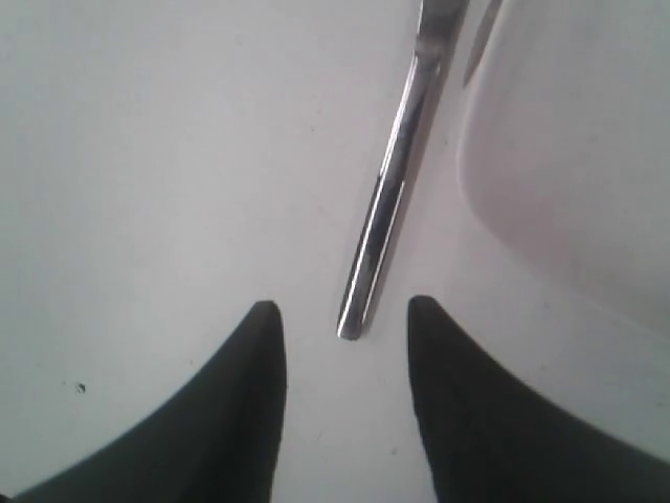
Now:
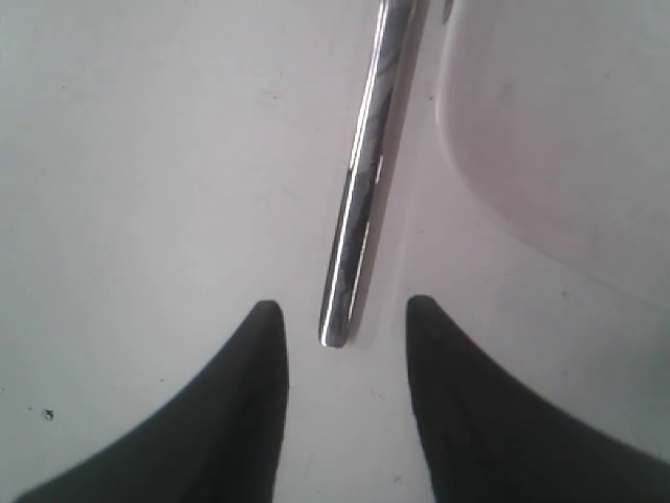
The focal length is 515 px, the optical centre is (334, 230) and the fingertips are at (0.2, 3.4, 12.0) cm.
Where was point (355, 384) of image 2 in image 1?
[364, 371]
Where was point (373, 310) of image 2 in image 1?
[384, 308]
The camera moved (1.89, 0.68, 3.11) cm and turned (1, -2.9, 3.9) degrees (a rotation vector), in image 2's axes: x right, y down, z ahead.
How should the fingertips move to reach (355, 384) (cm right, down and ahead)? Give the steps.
Match in image 1: (364, 371)
Lens distortion: small
With the camera's turn undone = (364, 371) rotated by (-1, 2.9, -3.9) degrees = (400, 378)
Shift in x = 400 - 355 = 45 px
Pixels from centre = 400 - 334 = 66 px
Depth = (focal length * move right - pixels from centre * move ahead) / shift = (515 * 1.89 - 66 * 3.11) / 45 = (973.35 - 205.26) / 45 = 768.09 / 45 = 17.1 cm
Right of the camera = (x - centre x) * depth / focal length = (355 - 334) * 17.1 / 515 = 0.7 cm
Down from the camera = (y - centre y) * depth / focal length = (384 - 230) * 17.1 / 515 = 5.1 cm
From the fingertips = (right, down, depth) - fingertips = (0.7, 5.1, 17.1) - (0.2, 3.4, 12.0) = (0.5, 1.7, 5.1) cm
Would closing now pinch that exact spot? no
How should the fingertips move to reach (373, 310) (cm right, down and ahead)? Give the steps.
Match in image 1: (384, 308)
Lens distortion: small
With the camera's turn undone = (384, 308) rotated by (-1, 2.9, -3.9) degrees = (416, 313)
Shift in x = 416 - 373 = 43 px
Pixels from centre = 416 - 334 = 82 px
Depth = (focal length * move right - pixels from centre * move ahead) / shift = (515 * 1.89 - 82 * 3.11) / 43 = (973.35 - 255.02) / 43 = 718.33 / 43 = 16.7 cm
Right of the camera = (x - centre x) * depth / focal length = (373 - 334) * 16.7 / 515 = 1.3 cm
Down from the camera = (y - centre y) * depth / focal length = (310 - 230) * 16.7 / 515 = 2.6 cm
From the fingertips = (right, down, depth) - fingertips = (1.3, 2.6, 16.7) - (0.2, 3.4, 12.0) = (1.1, -0.8, 4.7) cm
Would closing now pinch that exact spot? no
